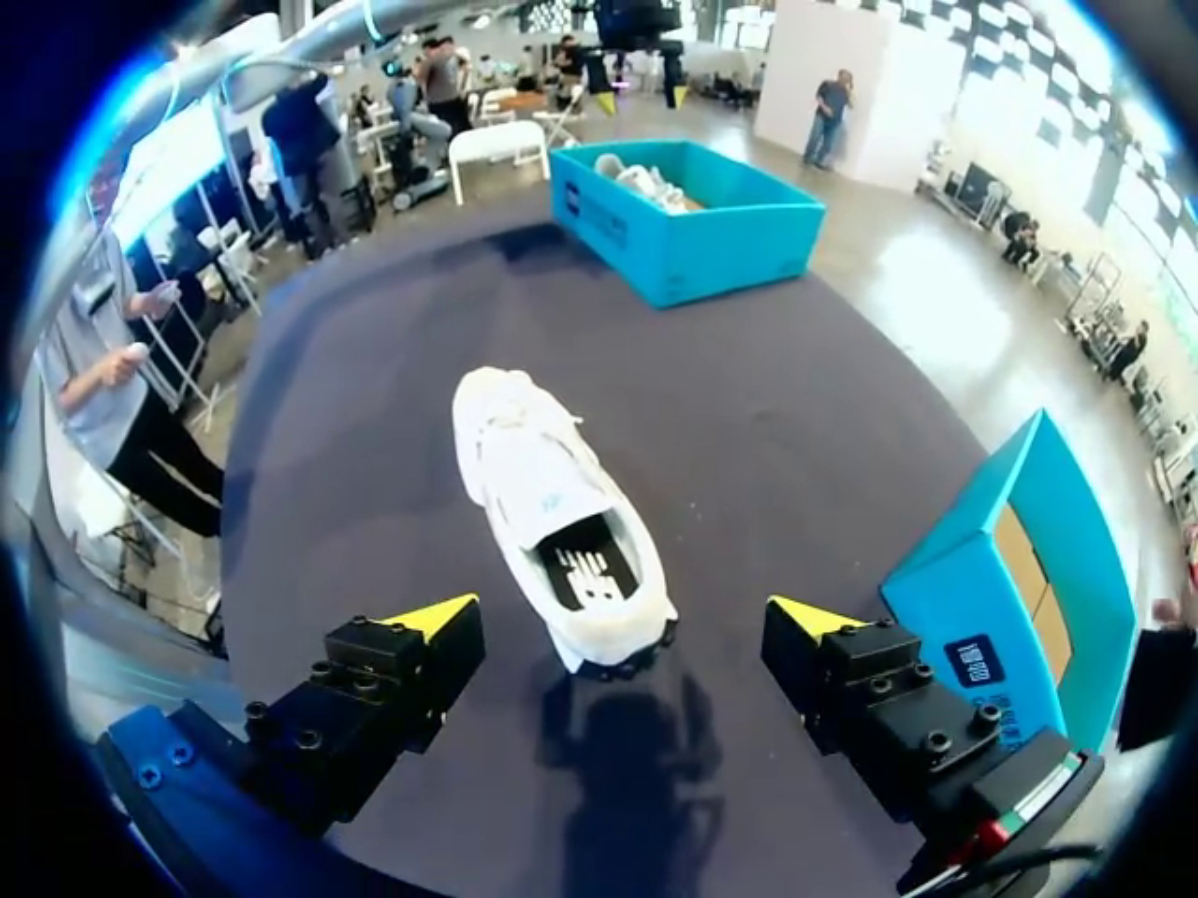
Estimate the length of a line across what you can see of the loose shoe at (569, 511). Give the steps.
Physical size ≈ 8.7 cm
Edge pixels: (500, 551), (617, 484)
Size in the image = sqrt((617 - 500)^2 + (551 - 484)^2) = 135 px
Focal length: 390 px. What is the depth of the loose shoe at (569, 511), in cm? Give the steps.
Depth = focal length * physical size / size in the image = 390 * 8.7 / 135 = 25.1 cm
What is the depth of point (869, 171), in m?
3.301
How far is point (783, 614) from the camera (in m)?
0.096
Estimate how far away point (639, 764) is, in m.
0.230
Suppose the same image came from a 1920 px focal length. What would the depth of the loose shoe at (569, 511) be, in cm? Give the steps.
Depth = focal length * physical size / size in the image = 1920 * 8.7 / 135 = 123.7 cm
